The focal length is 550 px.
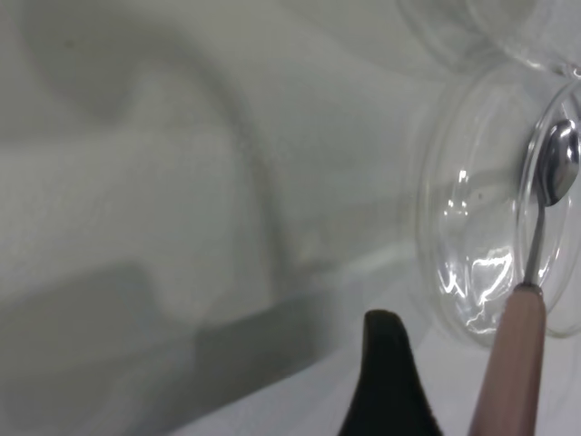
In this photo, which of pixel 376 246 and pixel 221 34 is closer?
pixel 221 34

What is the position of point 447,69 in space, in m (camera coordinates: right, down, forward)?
(0.041, -0.043, 0.155)

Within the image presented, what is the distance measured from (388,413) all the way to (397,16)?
0.320ft

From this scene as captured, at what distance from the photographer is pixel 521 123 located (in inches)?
7.19

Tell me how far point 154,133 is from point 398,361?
6.0 cm

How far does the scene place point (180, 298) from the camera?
0.360ft

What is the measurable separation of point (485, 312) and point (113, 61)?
0.471ft

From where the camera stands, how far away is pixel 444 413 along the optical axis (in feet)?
0.593

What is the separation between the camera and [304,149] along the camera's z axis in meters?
0.126

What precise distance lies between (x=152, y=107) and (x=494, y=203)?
120 mm

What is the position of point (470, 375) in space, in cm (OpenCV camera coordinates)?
(5.8, 5.1, 18.9)

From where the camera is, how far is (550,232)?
8.26 inches

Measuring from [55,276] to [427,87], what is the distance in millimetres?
105

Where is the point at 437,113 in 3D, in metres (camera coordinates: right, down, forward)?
(0.039, -0.031, 0.155)

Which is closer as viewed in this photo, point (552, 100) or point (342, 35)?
point (342, 35)

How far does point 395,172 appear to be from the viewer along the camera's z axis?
147 millimetres

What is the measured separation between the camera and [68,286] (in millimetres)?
95

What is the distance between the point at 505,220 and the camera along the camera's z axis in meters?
0.186

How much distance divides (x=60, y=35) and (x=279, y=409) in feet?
0.300

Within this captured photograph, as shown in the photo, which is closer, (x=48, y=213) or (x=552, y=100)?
(x=48, y=213)

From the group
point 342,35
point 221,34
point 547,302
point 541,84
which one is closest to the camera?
point 221,34

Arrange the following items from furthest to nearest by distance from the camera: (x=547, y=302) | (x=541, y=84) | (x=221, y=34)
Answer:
(x=547, y=302) → (x=541, y=84) → (x=221, y=34)

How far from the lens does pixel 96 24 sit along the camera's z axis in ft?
0.302
